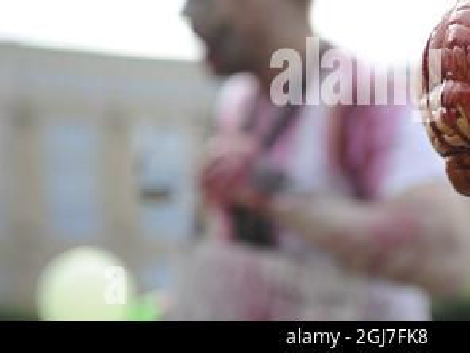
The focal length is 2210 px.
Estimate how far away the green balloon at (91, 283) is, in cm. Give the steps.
Edges: (36, 286), (135, 286)
True size ~ 15.0 cm
Size in pixels = 135 - 36 = 99 px
Distance = focal length * true size / size in pixels = 2210 * 15.0 / 99 = 334.8 cm
